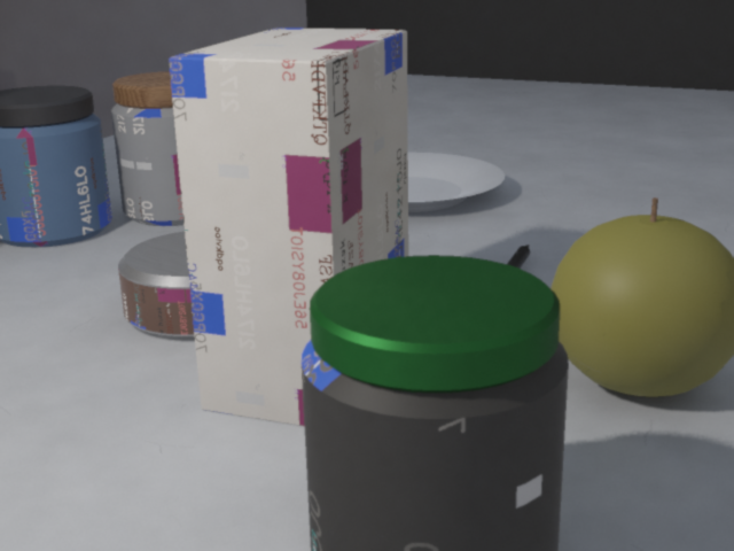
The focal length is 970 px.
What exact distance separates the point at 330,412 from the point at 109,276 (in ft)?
1.134

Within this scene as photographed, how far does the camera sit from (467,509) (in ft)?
0.903

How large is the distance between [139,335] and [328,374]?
24.7cm

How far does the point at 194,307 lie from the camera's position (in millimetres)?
410

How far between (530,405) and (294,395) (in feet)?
0.514

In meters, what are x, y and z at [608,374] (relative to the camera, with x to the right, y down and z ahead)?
(0.102, 0.042, 0.410)

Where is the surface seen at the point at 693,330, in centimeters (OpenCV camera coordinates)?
(13.1, 2.2, 39.0)

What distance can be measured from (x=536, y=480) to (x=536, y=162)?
57.5 centimetres

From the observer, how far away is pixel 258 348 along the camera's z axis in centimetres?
40.6

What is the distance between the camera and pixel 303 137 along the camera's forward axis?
0.366 metres

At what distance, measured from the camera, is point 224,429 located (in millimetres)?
412

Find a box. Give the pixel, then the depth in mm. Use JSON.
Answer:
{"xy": [283, 195], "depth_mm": 378}

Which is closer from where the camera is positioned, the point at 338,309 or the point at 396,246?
the point at 338,309

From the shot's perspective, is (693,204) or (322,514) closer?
(322,514)

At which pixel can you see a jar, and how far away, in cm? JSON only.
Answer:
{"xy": [51, 168], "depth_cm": 62.4}

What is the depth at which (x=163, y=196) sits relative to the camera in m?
0.668

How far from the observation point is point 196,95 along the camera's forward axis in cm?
37.6

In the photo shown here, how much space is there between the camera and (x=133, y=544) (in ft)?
1.109

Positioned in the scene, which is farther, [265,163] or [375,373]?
[265,163]
